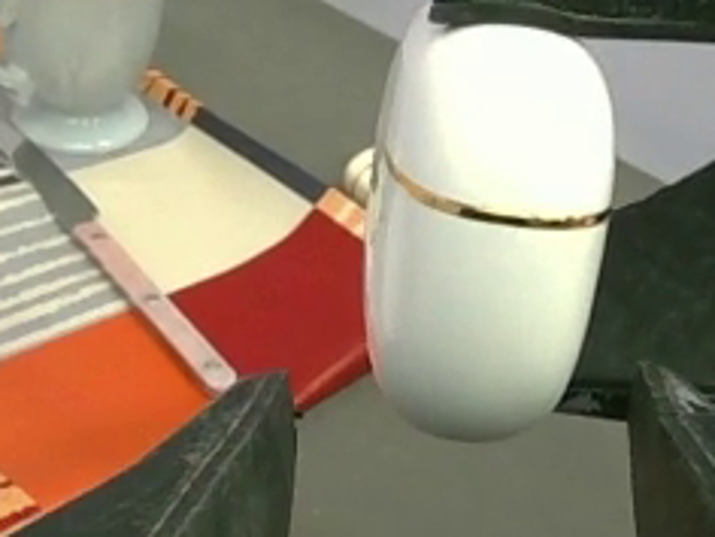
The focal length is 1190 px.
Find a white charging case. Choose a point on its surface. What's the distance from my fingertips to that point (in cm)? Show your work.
Where the fingertips would meet: at (456, 400), depth ≈ 14.9 cm
White charging case: at (498, 116), depth ≈ 11.2 cm
Ahead = object depth − fingertip depth = 11.2 − 14.9 = -3.7 cm
Right of the fingertips ≈ 0.4 cm
Down from the fingertips ≈ -3.1 cm
Straight-line distance = √(ahead² + right² + down²) = √((-3.7)² + 0.4² + (-3.1)²) = 4.8 cm
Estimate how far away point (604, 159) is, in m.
0.12
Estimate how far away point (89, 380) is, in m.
0.44
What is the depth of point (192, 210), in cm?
53.5
